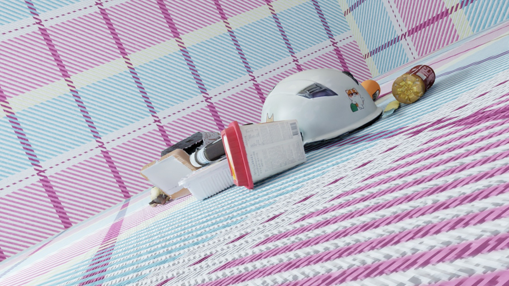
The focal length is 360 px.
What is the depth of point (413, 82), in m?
0.726
